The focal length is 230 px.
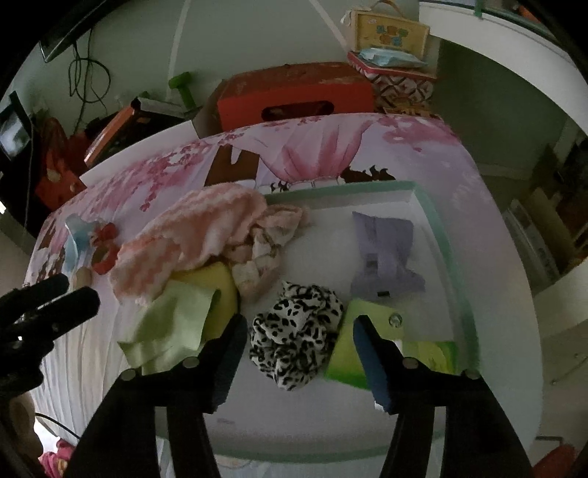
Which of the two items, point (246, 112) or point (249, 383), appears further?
point (246, 112)

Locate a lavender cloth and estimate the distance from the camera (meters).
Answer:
(383, 257), 0.160 meters

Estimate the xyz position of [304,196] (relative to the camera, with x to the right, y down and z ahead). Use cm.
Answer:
(0.6, -6.3, 22.0)

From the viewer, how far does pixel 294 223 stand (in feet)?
0.677

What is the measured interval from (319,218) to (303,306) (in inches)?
4.37

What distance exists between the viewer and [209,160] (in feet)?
1.039

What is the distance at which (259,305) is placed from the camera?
192mm

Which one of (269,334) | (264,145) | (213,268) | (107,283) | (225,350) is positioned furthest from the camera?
(264,145)

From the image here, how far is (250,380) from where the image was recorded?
16.3 cm

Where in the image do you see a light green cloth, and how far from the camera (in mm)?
(169, 327), 152 mm

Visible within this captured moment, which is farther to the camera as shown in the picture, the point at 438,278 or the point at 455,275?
the point at 438,278

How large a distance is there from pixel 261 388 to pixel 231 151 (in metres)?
0.328

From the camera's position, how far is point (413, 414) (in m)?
0.049

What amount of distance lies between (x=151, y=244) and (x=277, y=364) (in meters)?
0.137

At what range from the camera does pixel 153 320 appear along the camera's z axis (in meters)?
0.148

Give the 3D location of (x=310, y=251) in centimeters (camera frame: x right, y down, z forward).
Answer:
(1.2, -0.8, 21.1)

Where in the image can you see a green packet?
(348, 345)

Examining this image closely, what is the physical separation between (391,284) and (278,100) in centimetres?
41.9

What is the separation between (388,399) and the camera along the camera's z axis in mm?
62

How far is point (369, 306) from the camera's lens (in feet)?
0.511

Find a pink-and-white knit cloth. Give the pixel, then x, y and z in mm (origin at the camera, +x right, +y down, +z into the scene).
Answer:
(191, 239), at (-89, -17, 176)
